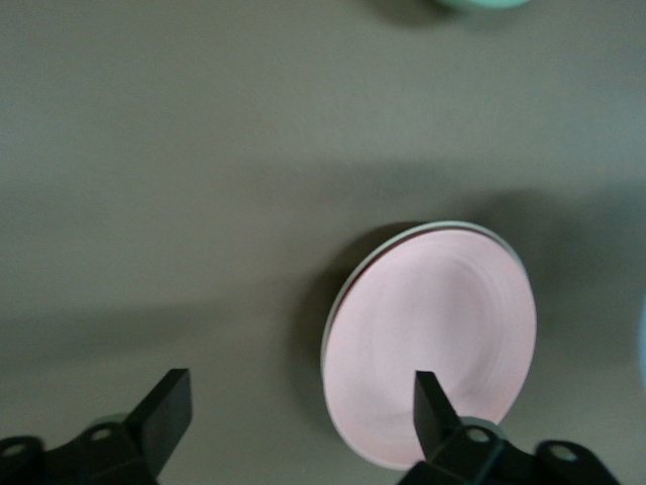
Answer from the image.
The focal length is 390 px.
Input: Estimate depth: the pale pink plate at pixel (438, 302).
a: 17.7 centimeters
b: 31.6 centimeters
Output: b
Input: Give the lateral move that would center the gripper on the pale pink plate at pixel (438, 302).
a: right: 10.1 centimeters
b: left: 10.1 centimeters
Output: a
